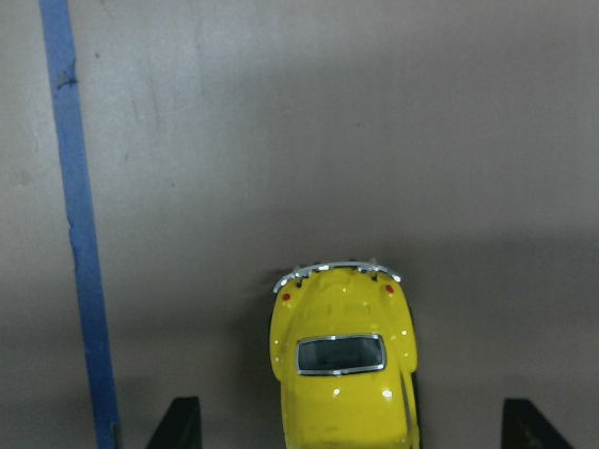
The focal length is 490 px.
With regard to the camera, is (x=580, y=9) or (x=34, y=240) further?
(x=34, y=240)

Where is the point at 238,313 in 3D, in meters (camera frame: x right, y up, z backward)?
(-0.022, -0.032, -0.179)

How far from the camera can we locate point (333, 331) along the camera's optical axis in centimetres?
14.5

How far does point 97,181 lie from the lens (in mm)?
180

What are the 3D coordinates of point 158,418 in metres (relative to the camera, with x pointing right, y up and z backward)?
(-0.053, -0.074, -0.188)

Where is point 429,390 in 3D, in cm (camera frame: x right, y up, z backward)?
(4.6, -5.9, -17.4)

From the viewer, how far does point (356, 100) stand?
0.545 ft

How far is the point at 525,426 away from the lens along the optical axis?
0.127m

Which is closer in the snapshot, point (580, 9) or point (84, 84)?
point (580, 9)

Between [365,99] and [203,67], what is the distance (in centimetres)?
5.7

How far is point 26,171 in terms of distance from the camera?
18.3cm

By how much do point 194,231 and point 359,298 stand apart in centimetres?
6.6

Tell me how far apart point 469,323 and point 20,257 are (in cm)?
16.6

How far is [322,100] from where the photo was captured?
0.167m

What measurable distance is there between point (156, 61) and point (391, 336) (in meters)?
0.121

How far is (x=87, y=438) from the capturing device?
0.631 feet

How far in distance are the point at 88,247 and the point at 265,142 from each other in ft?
0.251

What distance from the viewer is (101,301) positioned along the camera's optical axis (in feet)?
0.607

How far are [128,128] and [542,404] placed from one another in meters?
0.175

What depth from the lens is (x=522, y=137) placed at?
0.161m
